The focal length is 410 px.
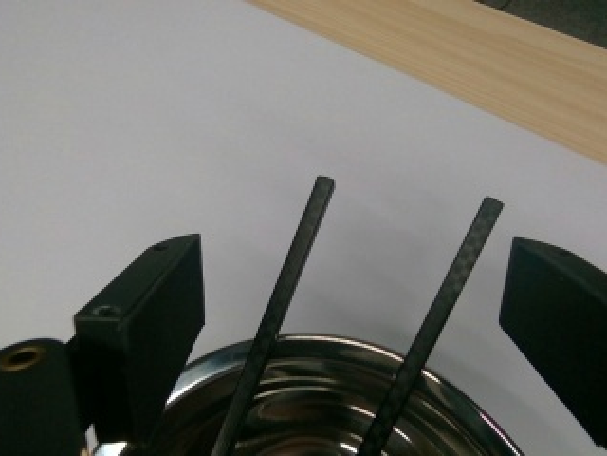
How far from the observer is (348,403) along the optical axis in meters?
0.134

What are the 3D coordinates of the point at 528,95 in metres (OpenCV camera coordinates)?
(0.133, -0.078, 0.239)

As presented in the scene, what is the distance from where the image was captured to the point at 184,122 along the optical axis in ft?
0.749

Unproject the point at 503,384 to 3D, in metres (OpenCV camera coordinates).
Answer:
(0.079, 0.061, 0.159)

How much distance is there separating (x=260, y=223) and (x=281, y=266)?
0.025 meters

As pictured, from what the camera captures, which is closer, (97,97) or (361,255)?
(361,255)

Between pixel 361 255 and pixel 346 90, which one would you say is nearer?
pixel 361 255

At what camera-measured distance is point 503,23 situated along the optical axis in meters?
0.264

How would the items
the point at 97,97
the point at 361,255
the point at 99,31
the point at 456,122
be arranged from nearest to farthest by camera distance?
the point at 361,255
the point at 456,122
the point at 97,97
the point at 99,31

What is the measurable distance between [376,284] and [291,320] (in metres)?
0.041

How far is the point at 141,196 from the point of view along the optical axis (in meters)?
0.212

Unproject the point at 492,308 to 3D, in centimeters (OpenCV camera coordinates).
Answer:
(7.9, 3.4, 17.1)

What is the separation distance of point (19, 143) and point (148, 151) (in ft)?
0.258

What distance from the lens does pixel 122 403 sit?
2.61 inches

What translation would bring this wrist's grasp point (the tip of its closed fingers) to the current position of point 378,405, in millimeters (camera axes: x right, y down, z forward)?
(12, 47, 17)

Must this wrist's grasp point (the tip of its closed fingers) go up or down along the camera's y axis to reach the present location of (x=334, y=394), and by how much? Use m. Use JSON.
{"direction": "down", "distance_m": 0.045}

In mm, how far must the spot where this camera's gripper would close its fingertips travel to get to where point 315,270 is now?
75

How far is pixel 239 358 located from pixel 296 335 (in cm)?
1.8

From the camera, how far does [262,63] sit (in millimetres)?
240

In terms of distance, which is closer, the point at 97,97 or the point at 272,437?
the point at 272,437

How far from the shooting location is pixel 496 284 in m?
0.175

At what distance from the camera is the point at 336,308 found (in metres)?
0.178

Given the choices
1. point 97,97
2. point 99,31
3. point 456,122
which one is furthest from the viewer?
point 99,31

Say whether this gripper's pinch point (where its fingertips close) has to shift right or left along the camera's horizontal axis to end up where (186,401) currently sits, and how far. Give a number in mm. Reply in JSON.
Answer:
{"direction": "left", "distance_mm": 46}

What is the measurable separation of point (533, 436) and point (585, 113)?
180 mm

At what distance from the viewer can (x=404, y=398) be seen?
0.120 meters

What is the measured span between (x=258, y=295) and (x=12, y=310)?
0.117m
